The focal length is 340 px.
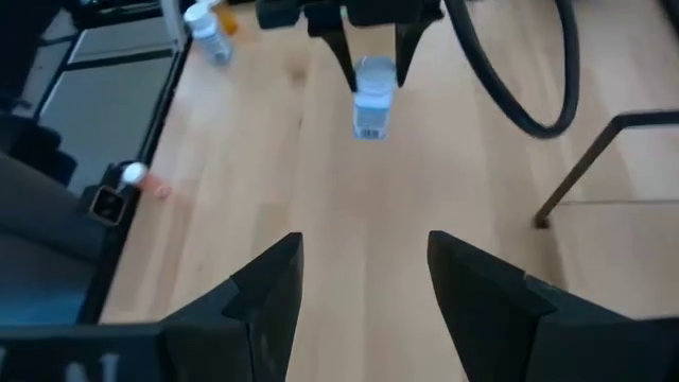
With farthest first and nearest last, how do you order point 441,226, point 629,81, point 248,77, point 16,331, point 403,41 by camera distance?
point 248,77
point 629,81
point 441,226
point 403,41
point 16,331

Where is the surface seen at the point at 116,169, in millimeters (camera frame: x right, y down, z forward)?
(-312, -27, 480)

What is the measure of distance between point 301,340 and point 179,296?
163mm

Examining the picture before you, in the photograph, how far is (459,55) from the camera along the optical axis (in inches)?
19.20

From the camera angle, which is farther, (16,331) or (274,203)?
(274,203)

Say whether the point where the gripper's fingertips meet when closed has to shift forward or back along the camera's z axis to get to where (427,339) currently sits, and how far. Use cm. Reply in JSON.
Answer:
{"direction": "forward", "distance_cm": 22.9}

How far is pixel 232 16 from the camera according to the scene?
23.65 inches

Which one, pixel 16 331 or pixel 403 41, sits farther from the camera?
pixel 403 41

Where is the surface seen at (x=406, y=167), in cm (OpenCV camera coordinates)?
(8.6, -2.7, 42.7)

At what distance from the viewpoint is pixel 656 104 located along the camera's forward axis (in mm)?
394

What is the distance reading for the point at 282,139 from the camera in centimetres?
48.6

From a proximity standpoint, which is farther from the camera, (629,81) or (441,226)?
(629,81)

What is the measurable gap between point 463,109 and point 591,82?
159 millimetres

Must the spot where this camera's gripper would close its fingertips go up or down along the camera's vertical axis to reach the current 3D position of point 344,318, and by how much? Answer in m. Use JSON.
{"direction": "down", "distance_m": 0.119}

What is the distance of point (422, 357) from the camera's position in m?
0.331

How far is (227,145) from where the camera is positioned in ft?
1.644

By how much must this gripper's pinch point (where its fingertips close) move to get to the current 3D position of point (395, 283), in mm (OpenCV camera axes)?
(51, 84, 258)

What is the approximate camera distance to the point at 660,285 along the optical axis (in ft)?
0.913

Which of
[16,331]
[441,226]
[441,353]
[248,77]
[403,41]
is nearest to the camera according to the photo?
[16,331]

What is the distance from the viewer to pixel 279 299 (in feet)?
0.245

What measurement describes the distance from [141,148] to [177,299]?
10.30 inches

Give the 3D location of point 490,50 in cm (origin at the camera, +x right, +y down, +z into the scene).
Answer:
(21.6, -19.4, 48.0)

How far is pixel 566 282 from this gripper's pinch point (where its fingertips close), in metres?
0.272

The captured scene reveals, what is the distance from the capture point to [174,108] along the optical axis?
562mm

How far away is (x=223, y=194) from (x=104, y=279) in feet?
0.613

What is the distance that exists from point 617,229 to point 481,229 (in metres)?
0.118

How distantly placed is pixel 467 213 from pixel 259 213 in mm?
252
